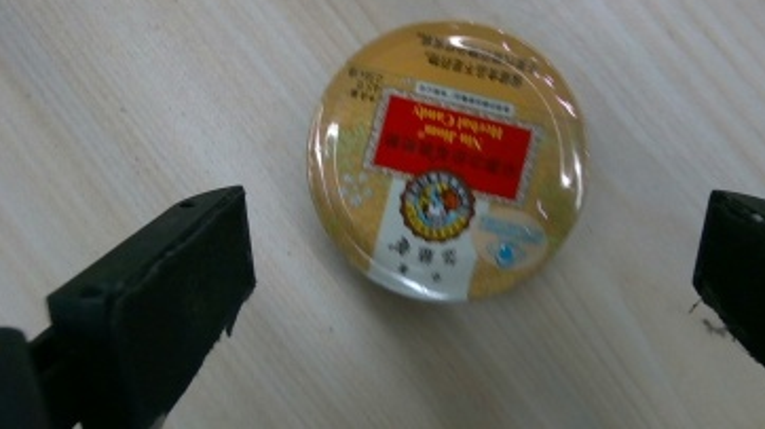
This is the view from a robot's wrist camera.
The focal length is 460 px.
How broad is the round tin at pixel x=449, y=142 in metres? Answer in JSON. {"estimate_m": 0.071}
